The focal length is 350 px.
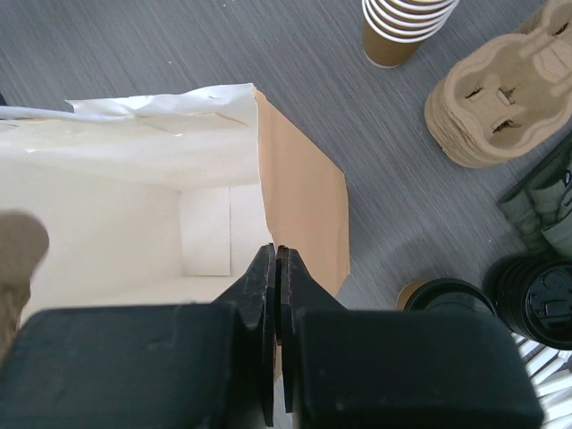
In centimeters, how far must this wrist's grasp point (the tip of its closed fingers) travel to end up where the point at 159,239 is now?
26.5

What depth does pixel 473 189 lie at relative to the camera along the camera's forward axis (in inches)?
16.59

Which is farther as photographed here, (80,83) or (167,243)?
(80,83)

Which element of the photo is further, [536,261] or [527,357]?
[536,261]

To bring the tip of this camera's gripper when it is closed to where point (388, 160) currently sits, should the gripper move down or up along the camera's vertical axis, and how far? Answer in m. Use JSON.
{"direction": "up", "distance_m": 0.084}

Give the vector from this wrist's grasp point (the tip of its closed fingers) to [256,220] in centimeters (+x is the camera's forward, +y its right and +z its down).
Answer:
(26.7, -3.3, -1.1)

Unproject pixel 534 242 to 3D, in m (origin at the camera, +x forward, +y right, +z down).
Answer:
(0.399, 0.285, 0.033)

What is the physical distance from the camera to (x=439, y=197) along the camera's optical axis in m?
0.424

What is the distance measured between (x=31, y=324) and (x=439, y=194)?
444 mm

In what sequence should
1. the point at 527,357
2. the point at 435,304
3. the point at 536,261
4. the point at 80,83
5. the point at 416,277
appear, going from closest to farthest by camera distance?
the point at 527,357, the point at 435,304, the point at 536,261, the point at 416,277, the point at 80,83

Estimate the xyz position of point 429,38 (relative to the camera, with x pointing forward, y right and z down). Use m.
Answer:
(0.431, 0.177, -0.218)

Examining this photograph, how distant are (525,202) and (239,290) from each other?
409 mm

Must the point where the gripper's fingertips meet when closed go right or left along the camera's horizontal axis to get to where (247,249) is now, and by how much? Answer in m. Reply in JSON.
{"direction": "left", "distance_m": 0.045}

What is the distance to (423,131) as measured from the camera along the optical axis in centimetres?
42.8

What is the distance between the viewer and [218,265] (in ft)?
1.395

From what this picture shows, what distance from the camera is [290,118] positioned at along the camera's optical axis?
43.9 cm

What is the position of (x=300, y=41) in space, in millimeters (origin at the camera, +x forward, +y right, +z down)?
(441, 17, -219)

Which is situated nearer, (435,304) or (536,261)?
(435,304)

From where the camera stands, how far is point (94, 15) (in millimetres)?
461

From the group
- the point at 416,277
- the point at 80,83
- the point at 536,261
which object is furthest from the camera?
the point at 80,83

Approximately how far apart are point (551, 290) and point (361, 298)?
0.197 meters

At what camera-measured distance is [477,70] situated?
327 millimetres

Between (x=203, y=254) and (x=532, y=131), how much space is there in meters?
0.369

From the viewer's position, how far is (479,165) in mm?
364

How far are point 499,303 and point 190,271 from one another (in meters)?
0.354

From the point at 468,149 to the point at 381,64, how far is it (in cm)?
16.0

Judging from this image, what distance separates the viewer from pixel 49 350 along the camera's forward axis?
32 mm
